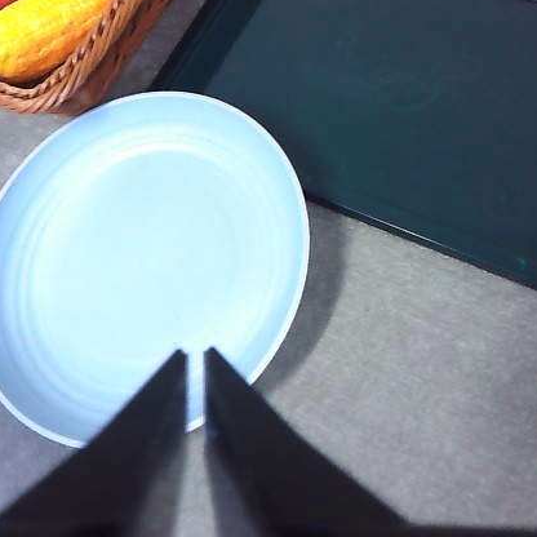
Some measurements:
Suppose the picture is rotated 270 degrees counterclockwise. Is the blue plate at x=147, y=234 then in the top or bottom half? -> top
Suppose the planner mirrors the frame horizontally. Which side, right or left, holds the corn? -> right
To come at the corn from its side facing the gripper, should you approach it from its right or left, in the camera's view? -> right
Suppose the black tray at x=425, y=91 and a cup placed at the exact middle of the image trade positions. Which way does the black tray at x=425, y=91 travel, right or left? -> left
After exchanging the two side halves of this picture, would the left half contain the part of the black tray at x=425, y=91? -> yes
